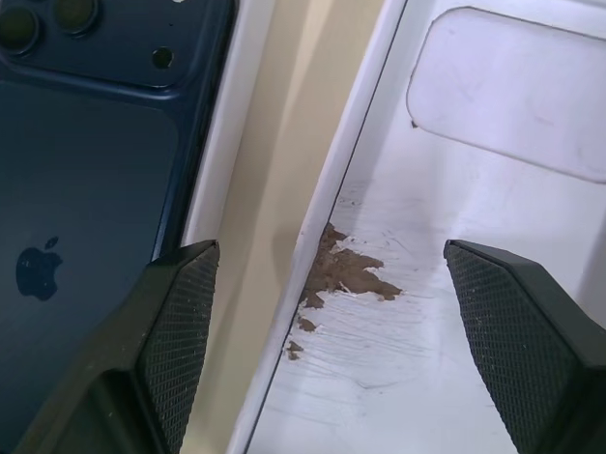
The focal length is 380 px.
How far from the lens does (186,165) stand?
0.096 meters

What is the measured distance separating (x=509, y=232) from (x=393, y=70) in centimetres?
5.8

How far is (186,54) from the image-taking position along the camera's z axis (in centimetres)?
9.7

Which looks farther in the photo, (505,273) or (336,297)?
(336,297)

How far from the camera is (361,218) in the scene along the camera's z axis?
0.116 m

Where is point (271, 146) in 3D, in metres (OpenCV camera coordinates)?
(-0.010, -0.026, 0.122)

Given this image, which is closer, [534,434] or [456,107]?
[534,434]

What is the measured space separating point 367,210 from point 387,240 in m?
0.011

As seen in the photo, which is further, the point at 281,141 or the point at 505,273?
the point at 281,141

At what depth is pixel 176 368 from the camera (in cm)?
6.8

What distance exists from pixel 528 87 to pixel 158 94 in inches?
4.00

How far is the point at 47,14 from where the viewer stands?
0.340 feet

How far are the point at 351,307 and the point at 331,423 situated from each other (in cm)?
3.7

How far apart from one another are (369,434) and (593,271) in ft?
0.264

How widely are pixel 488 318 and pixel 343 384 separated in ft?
0.178

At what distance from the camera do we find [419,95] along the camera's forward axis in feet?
0.368

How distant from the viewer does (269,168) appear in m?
0.121

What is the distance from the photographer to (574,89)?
4.17 inches

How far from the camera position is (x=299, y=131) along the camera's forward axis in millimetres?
120

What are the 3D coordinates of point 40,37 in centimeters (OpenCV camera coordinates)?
(-7.3, -5.3, 10.4)

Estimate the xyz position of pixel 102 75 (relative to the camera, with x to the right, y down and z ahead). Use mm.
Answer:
(-53, -41, 101)
